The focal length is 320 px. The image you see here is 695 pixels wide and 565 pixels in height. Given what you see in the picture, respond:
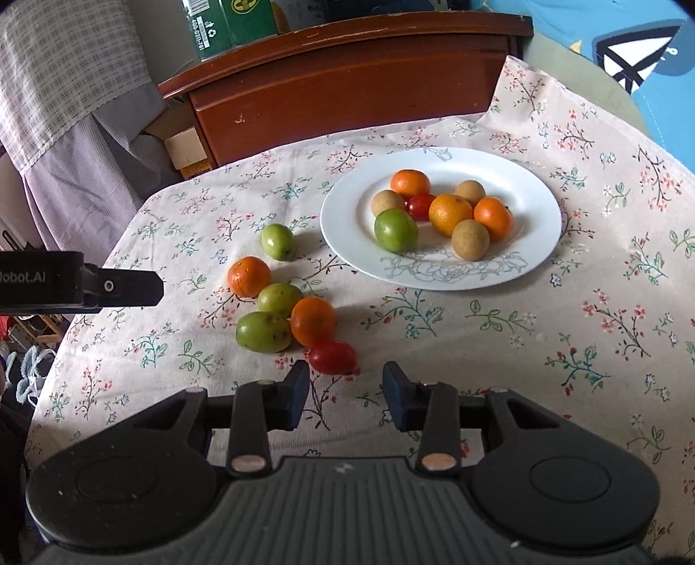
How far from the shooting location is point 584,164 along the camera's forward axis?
23.9 centimetres

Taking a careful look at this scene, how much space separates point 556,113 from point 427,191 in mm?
190

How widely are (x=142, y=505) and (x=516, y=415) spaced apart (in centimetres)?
8.9

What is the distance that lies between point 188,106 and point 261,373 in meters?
0.396

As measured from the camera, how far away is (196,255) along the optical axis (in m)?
0.302

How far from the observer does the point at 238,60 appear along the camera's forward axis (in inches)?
11.97

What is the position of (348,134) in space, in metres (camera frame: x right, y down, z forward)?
(0.006, -0.210, 0.394)

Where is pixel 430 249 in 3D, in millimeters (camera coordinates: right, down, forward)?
(64, -32, 232)

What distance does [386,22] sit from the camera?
0.272 m

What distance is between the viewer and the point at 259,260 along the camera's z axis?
0.235 meters

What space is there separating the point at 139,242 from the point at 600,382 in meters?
0.480

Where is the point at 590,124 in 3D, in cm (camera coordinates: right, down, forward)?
(22.9, -15.5, 20.3)

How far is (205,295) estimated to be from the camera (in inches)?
10.15

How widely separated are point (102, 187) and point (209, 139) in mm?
283

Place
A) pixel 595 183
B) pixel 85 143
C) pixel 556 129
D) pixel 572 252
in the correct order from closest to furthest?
pixel 572 252, pixel 595 183, pixel 556 129, pixel 85 143

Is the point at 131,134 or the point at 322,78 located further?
the point at 131,134

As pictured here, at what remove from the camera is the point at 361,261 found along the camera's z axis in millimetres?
223

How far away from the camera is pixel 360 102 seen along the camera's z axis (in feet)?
1.204

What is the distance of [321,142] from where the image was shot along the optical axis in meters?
0.399

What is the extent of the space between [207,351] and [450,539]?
210mm

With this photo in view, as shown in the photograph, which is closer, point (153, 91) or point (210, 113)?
point (210, 113)

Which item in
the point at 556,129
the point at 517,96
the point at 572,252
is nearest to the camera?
the point at 572,252

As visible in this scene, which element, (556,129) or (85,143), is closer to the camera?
(556,129)
